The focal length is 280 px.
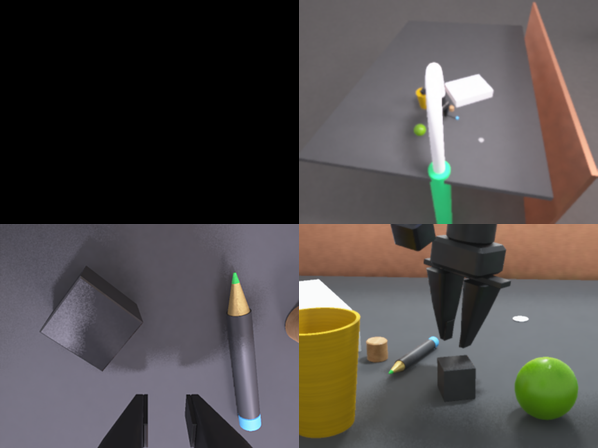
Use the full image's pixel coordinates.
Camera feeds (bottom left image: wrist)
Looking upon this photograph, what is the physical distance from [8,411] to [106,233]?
124 mm

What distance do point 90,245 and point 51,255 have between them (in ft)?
0.069

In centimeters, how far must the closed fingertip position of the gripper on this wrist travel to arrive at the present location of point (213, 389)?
5.4

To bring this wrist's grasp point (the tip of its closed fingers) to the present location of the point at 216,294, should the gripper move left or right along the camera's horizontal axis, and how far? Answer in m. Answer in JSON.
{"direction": "right", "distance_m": 0.031}

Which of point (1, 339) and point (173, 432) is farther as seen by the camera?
point (173, 432)

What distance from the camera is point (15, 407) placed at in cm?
17.5

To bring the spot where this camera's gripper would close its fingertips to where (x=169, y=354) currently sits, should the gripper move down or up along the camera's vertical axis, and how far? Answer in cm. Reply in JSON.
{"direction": "up", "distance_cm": 2.5}

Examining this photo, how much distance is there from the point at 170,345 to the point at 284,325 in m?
0.076

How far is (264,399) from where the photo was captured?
0.200 meters

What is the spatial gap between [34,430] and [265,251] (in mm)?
182

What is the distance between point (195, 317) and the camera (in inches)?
6.65

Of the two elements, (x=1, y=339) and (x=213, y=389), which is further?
(x=213, y=389)

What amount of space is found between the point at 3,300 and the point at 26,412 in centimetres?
7.4

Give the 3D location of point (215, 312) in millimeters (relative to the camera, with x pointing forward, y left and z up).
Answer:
(170, -40, 14)

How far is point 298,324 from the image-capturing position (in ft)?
0.543

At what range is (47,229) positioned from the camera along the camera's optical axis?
14.0cm

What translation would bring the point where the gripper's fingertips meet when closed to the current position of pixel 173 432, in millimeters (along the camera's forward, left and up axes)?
(51, -8, -33)

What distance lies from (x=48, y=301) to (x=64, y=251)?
29 millimetres

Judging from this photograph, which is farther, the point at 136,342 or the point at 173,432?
the point at 173,432

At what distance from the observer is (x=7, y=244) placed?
0.141 m

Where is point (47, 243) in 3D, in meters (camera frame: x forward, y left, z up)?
(0.143, 0.052, 0.048)

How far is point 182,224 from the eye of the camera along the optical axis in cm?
14.8

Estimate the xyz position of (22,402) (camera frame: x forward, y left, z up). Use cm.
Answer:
(17.4, 8.0, -4.2)

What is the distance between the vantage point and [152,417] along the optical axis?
19.2 centimetres

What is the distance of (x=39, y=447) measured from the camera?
0.189 m
